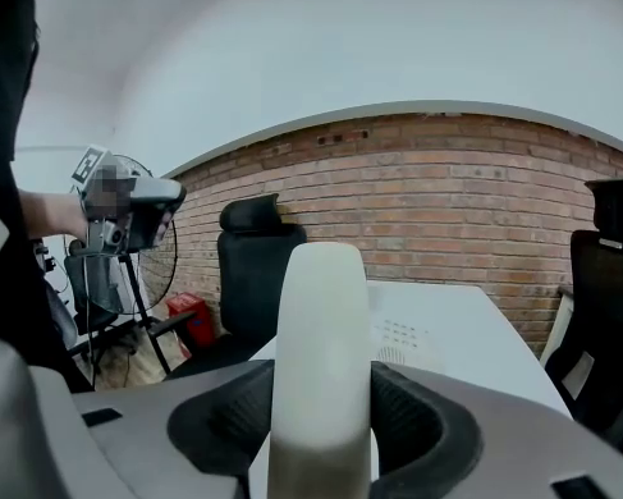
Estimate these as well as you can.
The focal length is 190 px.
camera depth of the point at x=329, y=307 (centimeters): 9
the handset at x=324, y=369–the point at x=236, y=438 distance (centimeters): 5
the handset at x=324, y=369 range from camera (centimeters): 8
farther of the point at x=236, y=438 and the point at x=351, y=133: point at x=351, y=133
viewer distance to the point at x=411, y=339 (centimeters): 34
